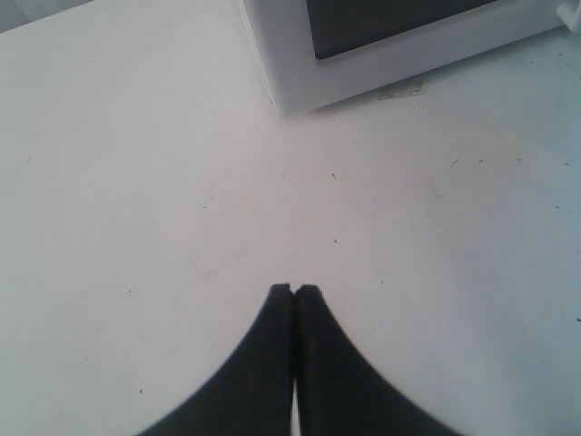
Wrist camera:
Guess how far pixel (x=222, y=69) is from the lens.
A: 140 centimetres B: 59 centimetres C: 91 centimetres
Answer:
B
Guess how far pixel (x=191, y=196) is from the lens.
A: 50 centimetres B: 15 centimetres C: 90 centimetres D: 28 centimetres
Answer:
A
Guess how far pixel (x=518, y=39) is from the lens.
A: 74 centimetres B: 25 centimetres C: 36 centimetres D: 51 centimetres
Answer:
D
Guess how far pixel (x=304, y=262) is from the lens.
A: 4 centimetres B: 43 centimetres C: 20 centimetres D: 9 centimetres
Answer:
B
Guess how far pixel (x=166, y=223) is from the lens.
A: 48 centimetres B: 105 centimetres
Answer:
A
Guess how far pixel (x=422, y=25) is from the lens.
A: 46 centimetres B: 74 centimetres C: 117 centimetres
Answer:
A
